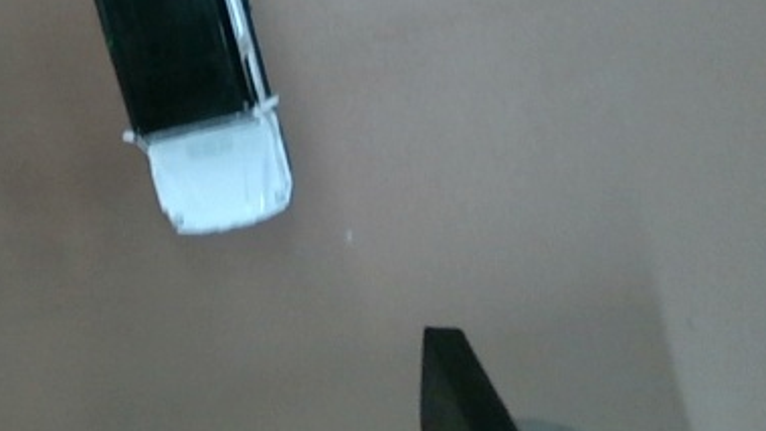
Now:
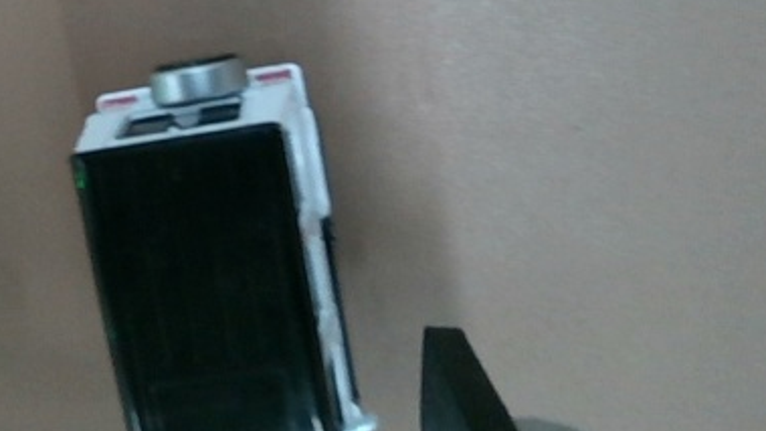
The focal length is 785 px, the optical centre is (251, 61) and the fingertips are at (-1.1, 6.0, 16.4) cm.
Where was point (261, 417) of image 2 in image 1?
[205, 89]
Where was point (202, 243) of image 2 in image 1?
out of view
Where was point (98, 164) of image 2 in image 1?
out of view
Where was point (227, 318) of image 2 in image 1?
[176, 24]
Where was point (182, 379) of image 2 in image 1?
[156, 68]
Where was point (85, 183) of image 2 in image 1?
out of view
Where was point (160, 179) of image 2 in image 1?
out of view
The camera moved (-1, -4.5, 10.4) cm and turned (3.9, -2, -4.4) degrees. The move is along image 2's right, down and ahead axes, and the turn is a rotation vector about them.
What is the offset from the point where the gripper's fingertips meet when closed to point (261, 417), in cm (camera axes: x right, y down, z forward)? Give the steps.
Same point in image 1: (205, 89)
Lens distortion: small
Corrected for the turn = (205, 89) rotated by (-3.9, 2, 4.4) degrees = (228, 140)
Shift in y = 140 - 417 = -277 px
Pixels from centre = 140 - 61 = 79 px
Depth = (focal length * move down - pixels from centre * move ahead) / shift = (785 * (-4.5) - 79 * 10.4) / (-277) = (-3532.5 - 821.6) / (-277) = -4354.1 / (-277) = 15.7 cm
Right of the camera = (x - centre x) * depth / focal length = (261 - 251) * 15.7 / 785 = 0.2 cm
Down from the camera = (y - centre y) * depth / focal length = (417 - 61) * 15.7 / 785 = 7.1 cm
From the fingertips = (right, down, depth) - fingertips = (0.2, 7.1, 15.7) - (-1.1, 6.0, 16.4) = (1.3, 1.1, -0.7) cm
If I closed now, would that point be between the fingertips? maybe
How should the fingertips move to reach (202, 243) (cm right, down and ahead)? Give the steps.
Same point in image 1: out of view, so can't triangulate
Estimated depth ~ 14.9 cm
Right of the camera = (x - centre x) * depth / focal length = (202 - 251) * 14.9 / 785 = -0.9 cm
Down from the camera = (y - centre y) * depth / focal length = (243 - 61) * 14.9 / 785 = 3.5 cm
From the fingertips = (right, down, depth) - fingertips = (-0.9, 3.5, 14.9) - (-1.1, 6.0, 16.4) = (0.2, -2.5, -1.5) cm
If I closed now, would that point be between the fingertips? no
